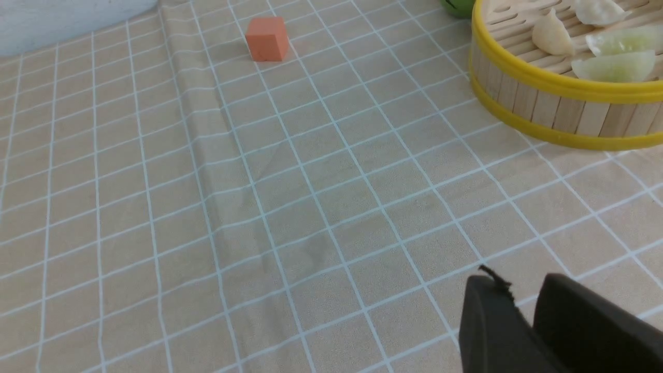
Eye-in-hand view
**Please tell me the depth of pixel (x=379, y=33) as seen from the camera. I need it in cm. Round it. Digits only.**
55

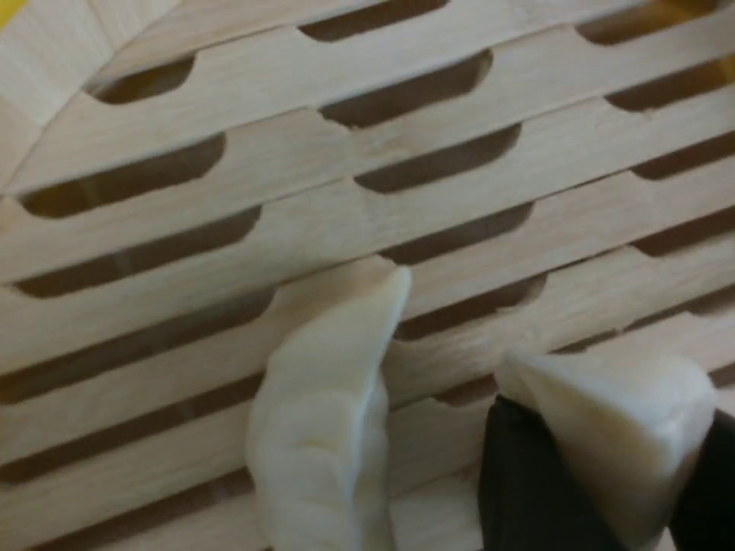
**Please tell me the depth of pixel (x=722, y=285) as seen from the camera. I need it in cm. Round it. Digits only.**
13

